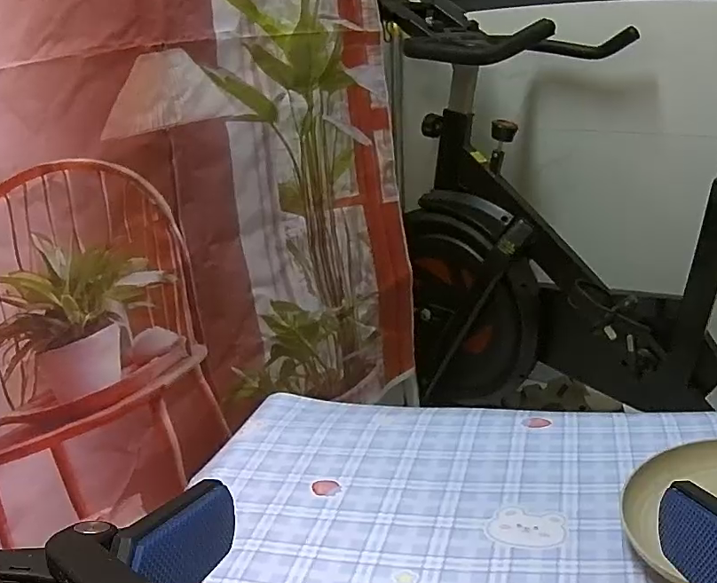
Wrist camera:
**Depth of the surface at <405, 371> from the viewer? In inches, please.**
roughly 54.6 in

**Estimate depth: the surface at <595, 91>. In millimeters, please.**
roughly 1320 mm

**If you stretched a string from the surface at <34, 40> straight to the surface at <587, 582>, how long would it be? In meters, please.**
roughly 0.861 m

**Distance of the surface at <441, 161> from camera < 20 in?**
no

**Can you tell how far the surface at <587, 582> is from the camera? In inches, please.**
roughly 16.3 in

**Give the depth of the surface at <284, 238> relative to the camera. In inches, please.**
roughly 44.0 in

